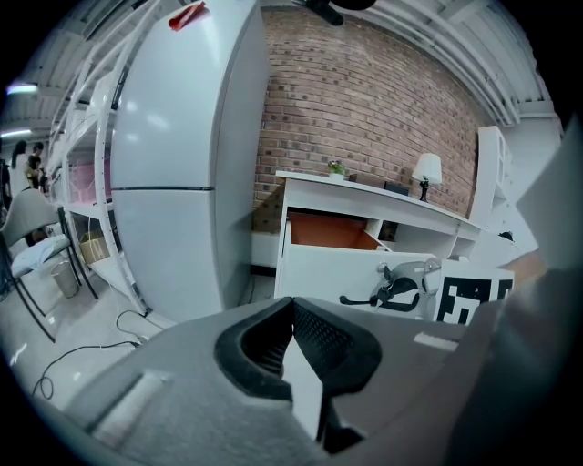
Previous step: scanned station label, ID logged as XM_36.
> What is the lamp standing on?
the long white cabinet
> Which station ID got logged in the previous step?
XM_36
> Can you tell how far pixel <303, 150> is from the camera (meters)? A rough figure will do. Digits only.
0.83
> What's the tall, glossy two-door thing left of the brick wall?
a fridge
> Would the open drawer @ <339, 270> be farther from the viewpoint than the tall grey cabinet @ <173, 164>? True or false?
false
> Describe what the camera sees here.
A fisheye view over a gripper with black ribbed fingers shows a tall pale fridge, a white cabinet with an open drawer against a brick wall, and white shelving with a chair on the left.
